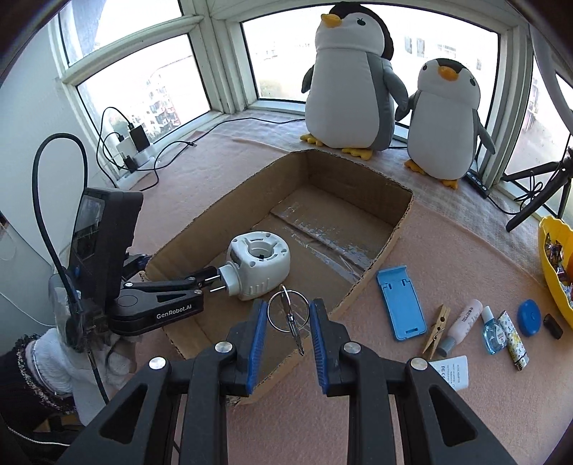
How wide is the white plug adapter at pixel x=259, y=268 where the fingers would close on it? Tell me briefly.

Roughly 7.0cm.

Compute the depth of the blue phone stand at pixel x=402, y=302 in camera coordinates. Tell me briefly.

19.9cm.

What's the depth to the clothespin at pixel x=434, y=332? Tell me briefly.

16.7cm, roughly.

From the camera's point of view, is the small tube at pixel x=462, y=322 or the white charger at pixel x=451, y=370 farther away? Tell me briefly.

The small tube, it's more distant.

